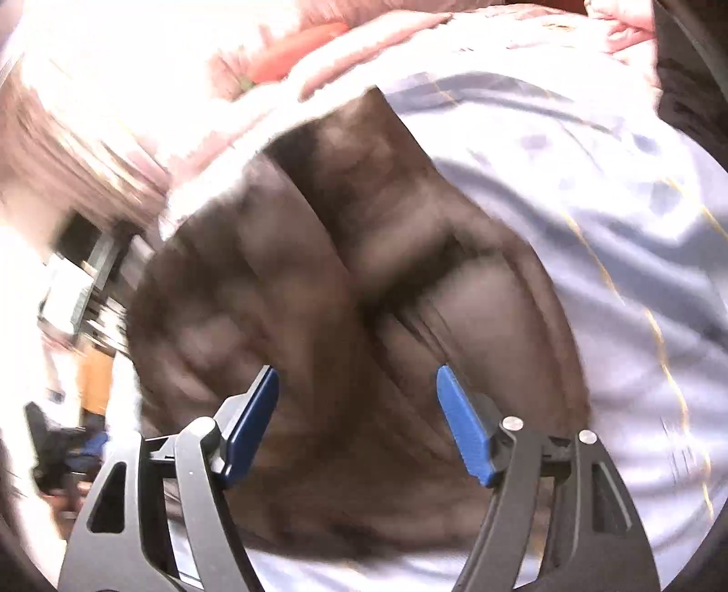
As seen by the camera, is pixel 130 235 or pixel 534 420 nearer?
pixel 534 420

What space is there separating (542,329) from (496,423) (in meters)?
0.111

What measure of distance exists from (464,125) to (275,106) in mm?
867

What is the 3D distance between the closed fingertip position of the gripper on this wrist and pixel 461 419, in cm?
5.7

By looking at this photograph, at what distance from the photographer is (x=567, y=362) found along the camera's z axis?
0.141 metres

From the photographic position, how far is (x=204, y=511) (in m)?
0.038

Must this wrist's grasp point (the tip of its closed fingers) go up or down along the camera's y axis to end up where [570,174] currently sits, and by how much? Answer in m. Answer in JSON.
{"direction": "up", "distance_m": 0.154}

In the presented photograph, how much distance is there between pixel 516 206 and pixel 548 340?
126mm

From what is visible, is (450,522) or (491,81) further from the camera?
(491,81)

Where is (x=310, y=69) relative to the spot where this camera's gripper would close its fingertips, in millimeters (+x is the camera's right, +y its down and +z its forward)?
(-171, -811, 573)

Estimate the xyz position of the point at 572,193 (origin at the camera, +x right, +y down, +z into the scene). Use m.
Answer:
(0.188, -0.092, 0.181)

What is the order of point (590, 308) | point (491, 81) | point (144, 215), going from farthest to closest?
point (144, 215) → point (491, 81) → point (590, 308)

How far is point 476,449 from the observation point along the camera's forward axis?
66mm

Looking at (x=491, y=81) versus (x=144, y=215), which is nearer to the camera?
(x=491, y=81)

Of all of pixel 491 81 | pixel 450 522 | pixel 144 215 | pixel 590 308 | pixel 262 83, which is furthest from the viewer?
pixel 144 215

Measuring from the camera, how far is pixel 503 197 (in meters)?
0.222

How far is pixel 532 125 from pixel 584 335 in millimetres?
254

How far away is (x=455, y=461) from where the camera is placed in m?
0.148

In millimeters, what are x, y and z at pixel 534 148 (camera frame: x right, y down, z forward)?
(186, -159, 224)

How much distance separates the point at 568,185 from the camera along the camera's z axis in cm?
18.7

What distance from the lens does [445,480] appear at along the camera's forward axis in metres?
0.145

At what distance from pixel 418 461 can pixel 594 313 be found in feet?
0.536

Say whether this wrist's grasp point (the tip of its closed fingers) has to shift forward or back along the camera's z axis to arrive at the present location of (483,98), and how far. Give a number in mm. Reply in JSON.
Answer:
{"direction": "forward", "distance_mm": 168}

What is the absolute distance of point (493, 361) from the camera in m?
0.150

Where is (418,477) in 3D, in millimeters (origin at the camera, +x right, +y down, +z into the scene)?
(38, 118, 154)

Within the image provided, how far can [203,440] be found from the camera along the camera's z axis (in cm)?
6.0

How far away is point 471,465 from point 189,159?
134.0 centimetres
